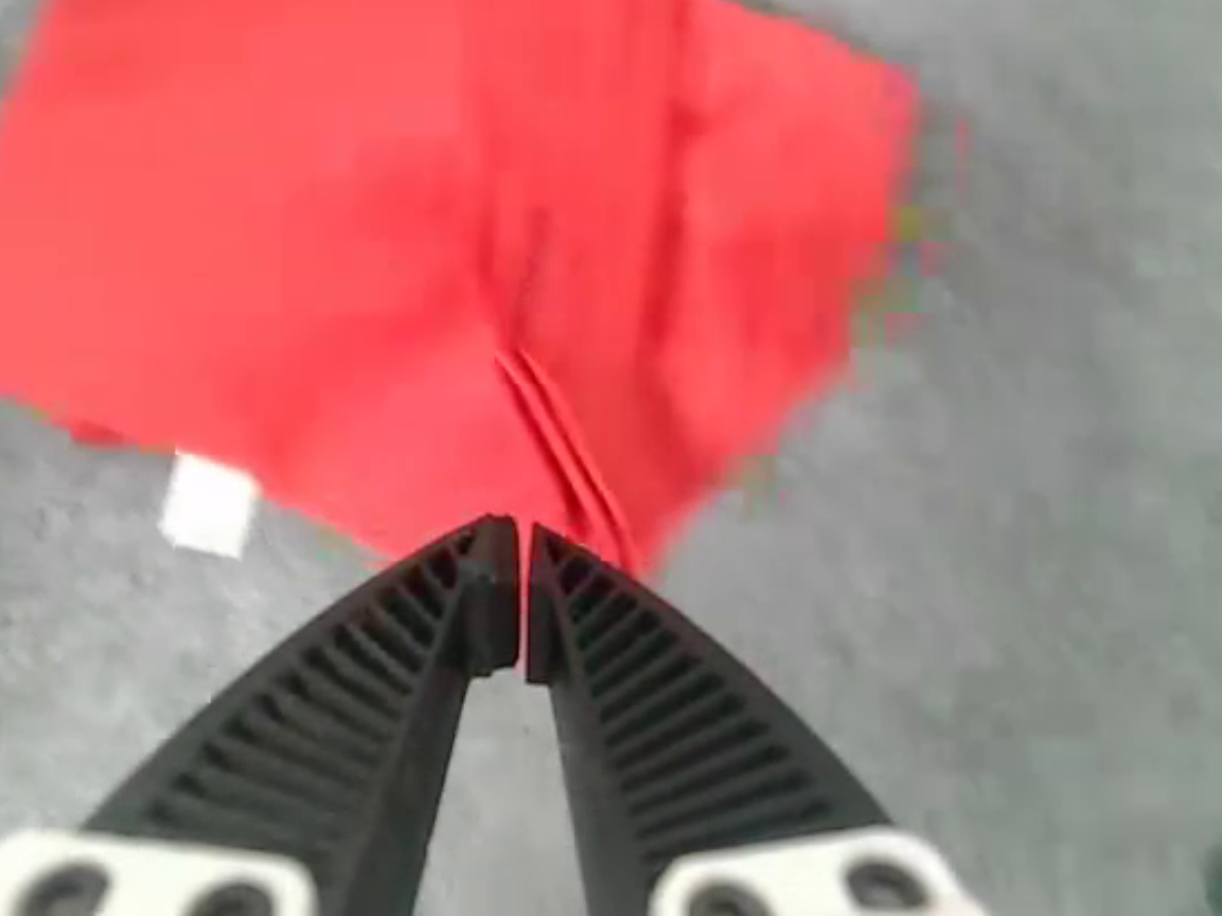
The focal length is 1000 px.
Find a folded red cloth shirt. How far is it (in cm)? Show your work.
Pixel: (413, 205)
Endpoints: (40, 14), (848, 324)
Span in the image = √((848 − 40)² + (324 − 14)²) = 865 px
Actual span ≈ 18.6 cm
Depth = focal length × actual span / span in the image = 1000 × 18.6 / 865 = 21.5 cm
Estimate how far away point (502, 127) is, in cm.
21.3
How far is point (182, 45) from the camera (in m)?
0.21
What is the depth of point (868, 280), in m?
0.23
